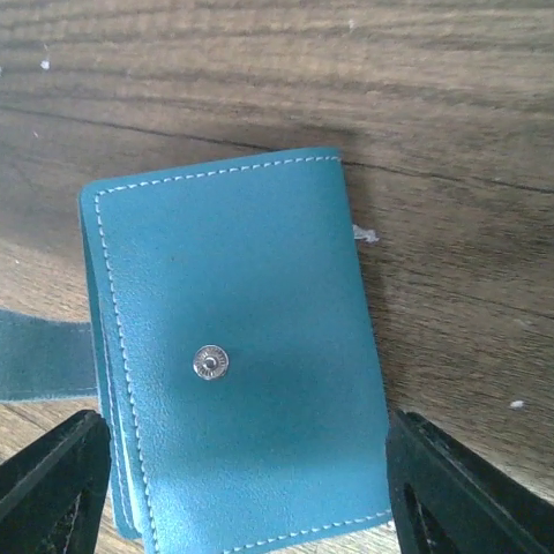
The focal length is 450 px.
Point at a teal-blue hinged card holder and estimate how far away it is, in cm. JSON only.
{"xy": [229, 254], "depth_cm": 11.7}
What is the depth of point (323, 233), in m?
0.121
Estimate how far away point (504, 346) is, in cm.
11.9
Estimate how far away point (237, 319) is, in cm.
11.5
